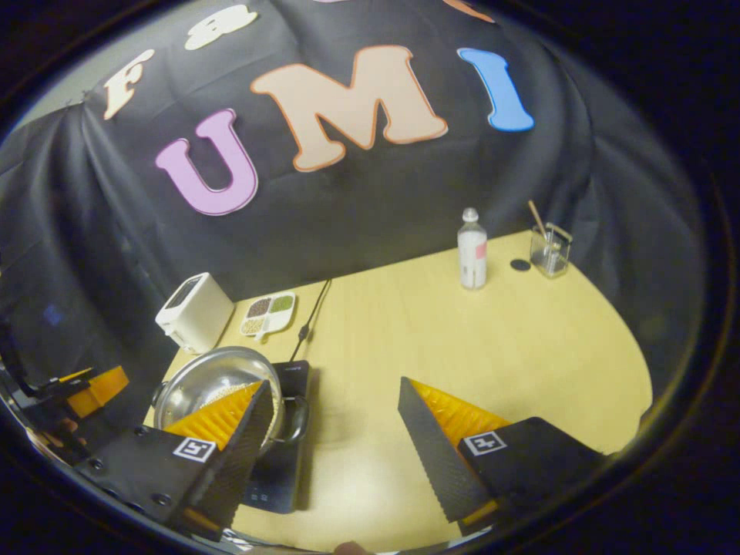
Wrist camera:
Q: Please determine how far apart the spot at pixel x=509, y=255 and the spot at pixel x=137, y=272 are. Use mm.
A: Approx. 1227 millimetres
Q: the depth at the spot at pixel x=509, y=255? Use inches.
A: Approx. 23.5 inches
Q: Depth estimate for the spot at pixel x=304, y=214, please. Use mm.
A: Approx. 572 millimetres
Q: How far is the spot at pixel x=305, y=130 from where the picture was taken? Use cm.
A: Approx. 43.6 centimetres
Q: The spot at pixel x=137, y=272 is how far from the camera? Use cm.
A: Approx. 60.7 centimetres
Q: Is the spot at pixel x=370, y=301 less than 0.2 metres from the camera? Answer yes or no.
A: No
